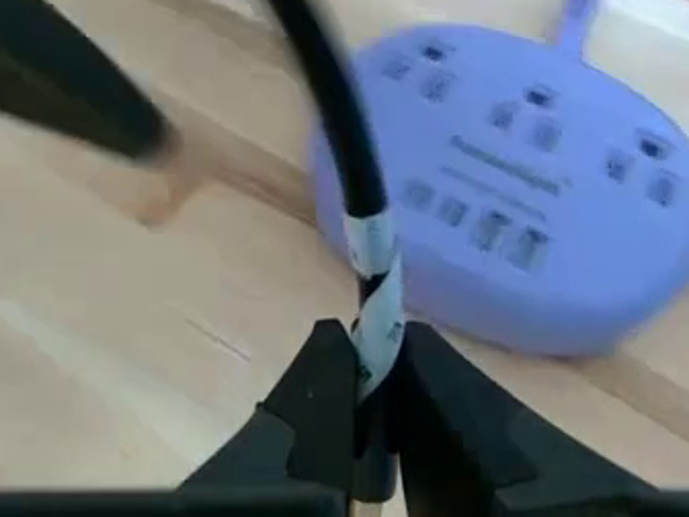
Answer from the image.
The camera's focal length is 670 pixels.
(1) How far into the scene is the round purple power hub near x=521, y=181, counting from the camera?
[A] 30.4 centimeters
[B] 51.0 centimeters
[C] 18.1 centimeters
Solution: C
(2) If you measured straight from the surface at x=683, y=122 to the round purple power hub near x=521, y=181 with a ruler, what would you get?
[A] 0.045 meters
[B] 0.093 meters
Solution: B
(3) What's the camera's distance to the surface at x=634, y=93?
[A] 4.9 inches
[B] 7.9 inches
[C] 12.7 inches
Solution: B
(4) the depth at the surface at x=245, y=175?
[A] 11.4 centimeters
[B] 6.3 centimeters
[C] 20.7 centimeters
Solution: C
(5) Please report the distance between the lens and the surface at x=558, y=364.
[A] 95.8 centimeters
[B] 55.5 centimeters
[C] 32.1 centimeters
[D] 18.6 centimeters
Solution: D
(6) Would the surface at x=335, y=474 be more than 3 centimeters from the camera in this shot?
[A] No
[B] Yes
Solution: B
